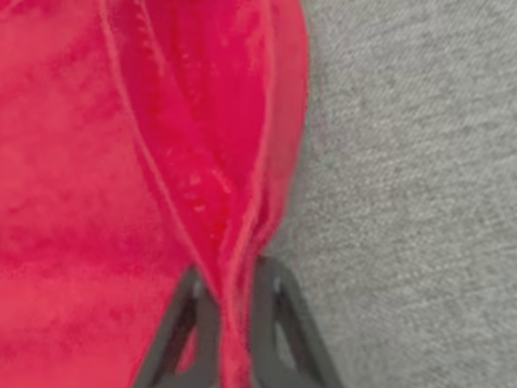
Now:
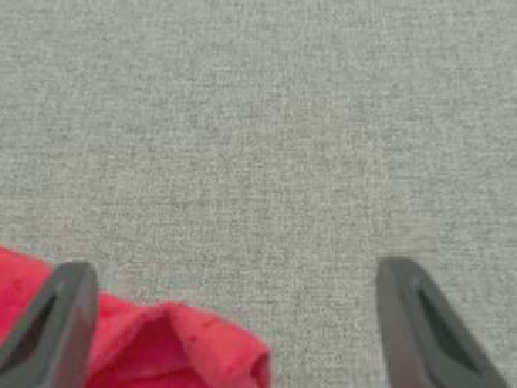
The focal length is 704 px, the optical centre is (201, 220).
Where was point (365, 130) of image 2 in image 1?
out of view
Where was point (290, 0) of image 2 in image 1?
out of view
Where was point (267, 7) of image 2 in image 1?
out of view
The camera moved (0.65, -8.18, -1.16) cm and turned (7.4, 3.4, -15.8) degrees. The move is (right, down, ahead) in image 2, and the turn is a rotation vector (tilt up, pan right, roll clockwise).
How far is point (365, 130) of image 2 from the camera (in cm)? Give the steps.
In image 1: out of view, so can't triangulate
Depth by eye ≈ 21.9 cm
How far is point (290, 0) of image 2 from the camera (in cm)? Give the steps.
In image 1: out of view, so can't triangulate
Depth by eye ≈ 26.3 cm
